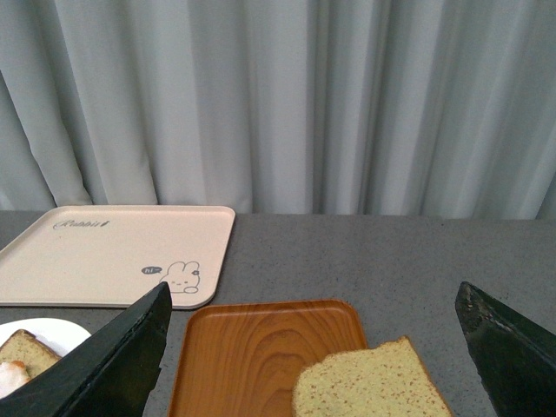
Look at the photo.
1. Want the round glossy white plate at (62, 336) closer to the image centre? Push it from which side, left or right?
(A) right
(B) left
(B) left
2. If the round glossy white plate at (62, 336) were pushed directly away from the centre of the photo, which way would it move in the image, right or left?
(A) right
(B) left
(B) left
